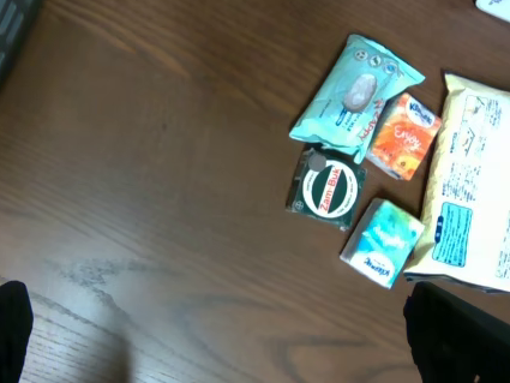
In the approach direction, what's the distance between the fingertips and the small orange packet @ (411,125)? 29.0 centimeters
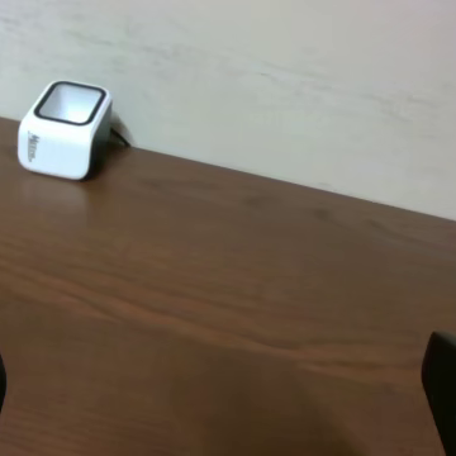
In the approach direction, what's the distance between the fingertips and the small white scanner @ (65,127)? 41.2 centimeters
